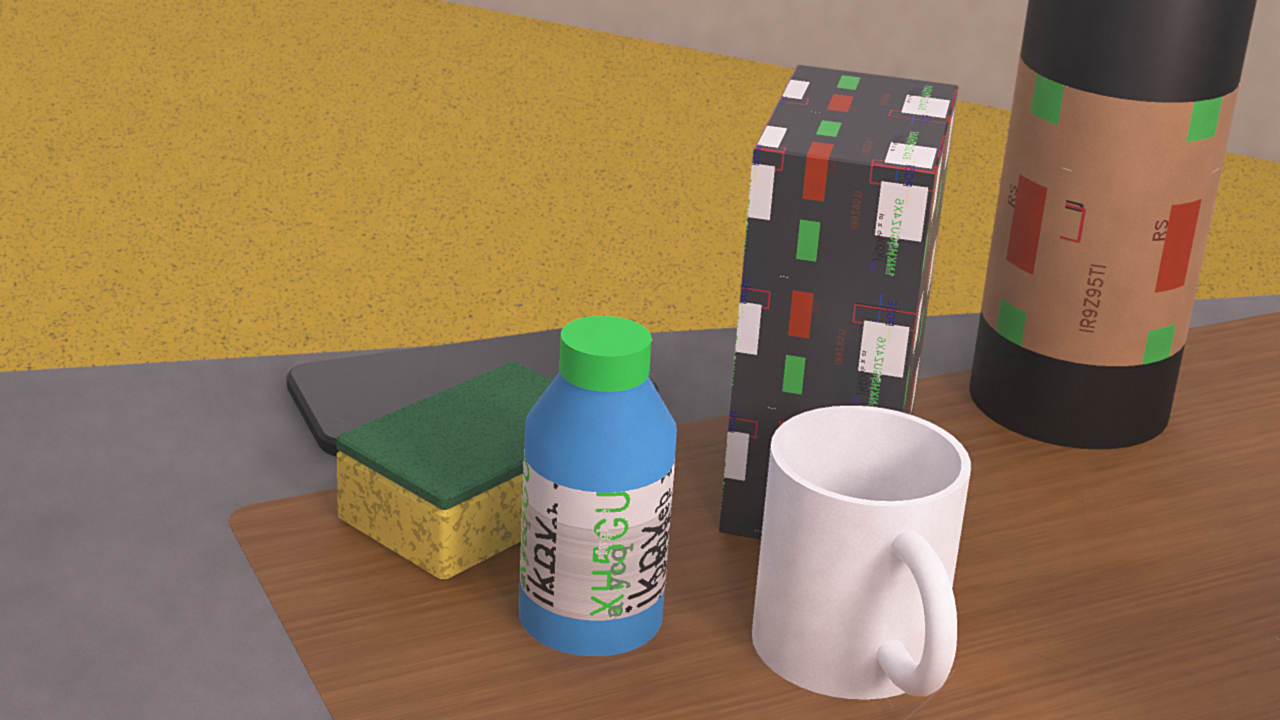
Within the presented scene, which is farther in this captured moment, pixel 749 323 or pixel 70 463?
pixel 70 463

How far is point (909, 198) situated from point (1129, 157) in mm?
138

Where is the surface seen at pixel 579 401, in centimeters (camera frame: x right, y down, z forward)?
(-2.0, 1.4, 63.5)

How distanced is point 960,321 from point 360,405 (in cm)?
29.9

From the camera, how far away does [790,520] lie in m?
0.64

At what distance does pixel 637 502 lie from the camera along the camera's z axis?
643mm

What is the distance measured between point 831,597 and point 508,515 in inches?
5.40

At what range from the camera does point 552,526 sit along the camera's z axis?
649mm

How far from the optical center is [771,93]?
13.346 feet

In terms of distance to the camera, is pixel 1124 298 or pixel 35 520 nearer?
pixel 35 520

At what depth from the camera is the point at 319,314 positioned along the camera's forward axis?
301.6cm

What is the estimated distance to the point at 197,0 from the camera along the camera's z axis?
440.9 centimetres

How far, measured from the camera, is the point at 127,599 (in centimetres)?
68.2

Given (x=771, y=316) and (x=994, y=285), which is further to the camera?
(x=994, y=285)

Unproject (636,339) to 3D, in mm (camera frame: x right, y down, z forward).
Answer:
(-1, -7, 639)

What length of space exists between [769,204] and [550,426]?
114 millimetres

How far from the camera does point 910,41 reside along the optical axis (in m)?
4.09
